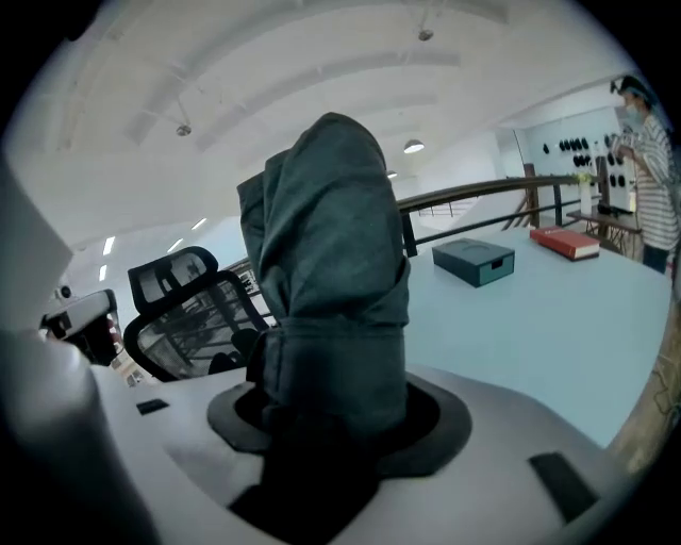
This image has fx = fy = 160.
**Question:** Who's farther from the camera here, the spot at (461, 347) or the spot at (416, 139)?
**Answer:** The spot at (416, 139).

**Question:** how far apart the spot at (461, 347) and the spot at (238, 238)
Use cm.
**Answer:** 621.0 cm.

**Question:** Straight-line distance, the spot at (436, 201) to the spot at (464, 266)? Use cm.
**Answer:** 48.7 cm.

